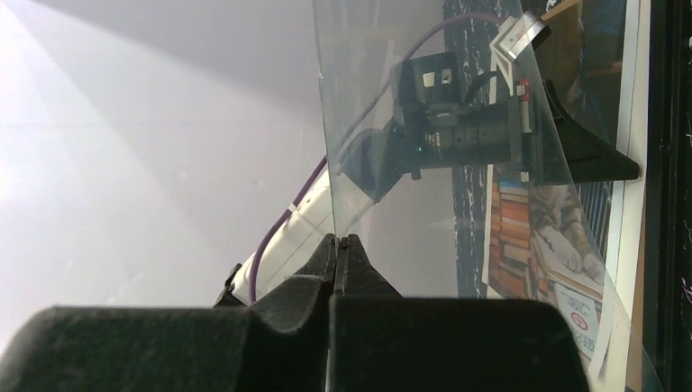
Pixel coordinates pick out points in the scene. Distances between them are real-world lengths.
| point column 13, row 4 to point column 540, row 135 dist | 106.7 centimetres. |
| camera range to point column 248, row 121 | 84.7 centimetres. |
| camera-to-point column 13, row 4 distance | 83.5 centimetres. |
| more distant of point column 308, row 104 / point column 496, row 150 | Point column 308, row 104. |
